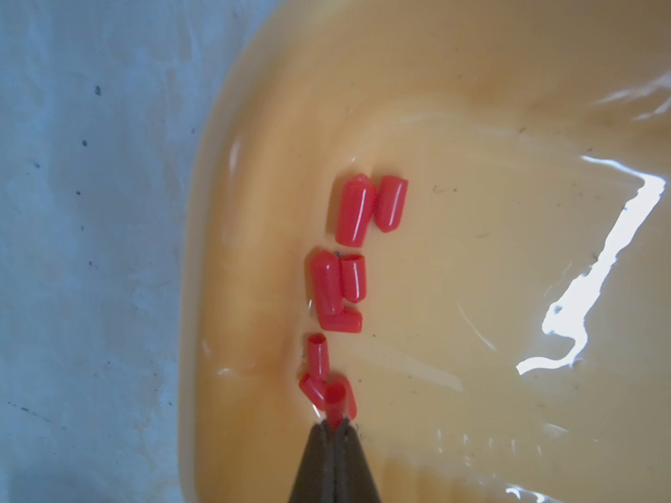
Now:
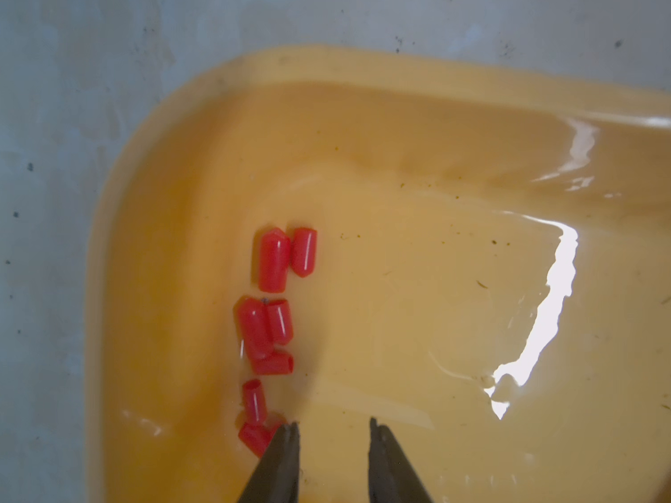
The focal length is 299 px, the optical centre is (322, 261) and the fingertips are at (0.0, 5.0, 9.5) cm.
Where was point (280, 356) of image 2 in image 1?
[350, 315]
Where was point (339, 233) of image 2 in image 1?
[433, 185]
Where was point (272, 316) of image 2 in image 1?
[346, 271]
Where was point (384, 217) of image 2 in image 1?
[492, 170]
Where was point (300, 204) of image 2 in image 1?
[393, 148]
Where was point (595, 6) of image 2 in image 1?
out of view
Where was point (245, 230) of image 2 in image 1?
[326, 174]
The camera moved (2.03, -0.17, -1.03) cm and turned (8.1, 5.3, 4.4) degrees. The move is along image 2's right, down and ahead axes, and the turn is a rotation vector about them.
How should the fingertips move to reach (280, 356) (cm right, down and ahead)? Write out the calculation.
In image 1: (350, 315)
Lens distortion: small
Without the rotation = (350, 315) rotated by (-8.1, -5.3, -4.4) degrees = (329, 358)
Disparity in x = 329 - 280 = 49 px
Pixels from centre = 329 - 322 = 7 px
Depth = (focal length * move right - pixels from centre * move ahead) / disparity = (299 * 2.03 - 7 * (-1.03)) / 49 = (606.97 - (-7.21)) / 49 = 614.18 / 49 = 12.5 cm
Right of the camera ~ -1.8 cm
Down from the camera ~ 3.7 cm
Offset = (right, down, depth) - fingertips = (-1.8, 3.7, 12.5) - (0.0, 5.0, 9.5) = (-1.8, -1.3, 3.0) cm
Between the fingers? no
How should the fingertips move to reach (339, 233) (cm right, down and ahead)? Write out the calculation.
In image 1: (433, 185)
Lens distortion: small
Without the rotation = (433, 185) rotated by (-8.1, -5.3, -4.4) degrees = (396, 223)
Disparity in x = 396 - 339 = 57 px
Pixels from centre = 396 - 322 = 74 px
Depth = (focal length * move right - pixels from centre * move ahead) / disparity = (299 * 2.03 - 74 * (-1.03)) / 57 = (606.97 - (-76.22)) / 57 = 683.19 / 57 = 12.0 cm
Right of the camera = (x - centre x) * depth / focal length = (339 - 322) * 12.0 / 299 = 0.7 cm
Down from the camera = (y - centre y) * depth / focal length = (233 - 261) * 12.0 / 299 = -1.1 cm
Offset = (right, down, depth) - fingertips = (0.7, -1.1, 12.0) - (0.0, 5.0, 9.5) = (0.7, -6.1, 2.5) cm
Between the fingers? no
